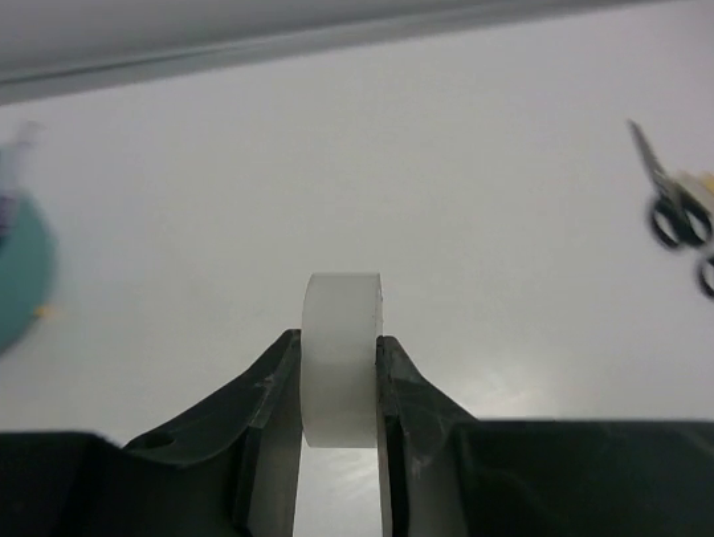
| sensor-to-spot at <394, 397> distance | 0.094 m |
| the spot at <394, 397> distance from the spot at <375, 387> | 0.036 m |
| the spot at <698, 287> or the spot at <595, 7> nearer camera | the spot at <698, 287> |
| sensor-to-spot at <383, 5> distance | 0.603 m |
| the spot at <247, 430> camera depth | 0.079 m |
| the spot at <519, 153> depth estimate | 0.512 m |
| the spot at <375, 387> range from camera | 0.130 m |
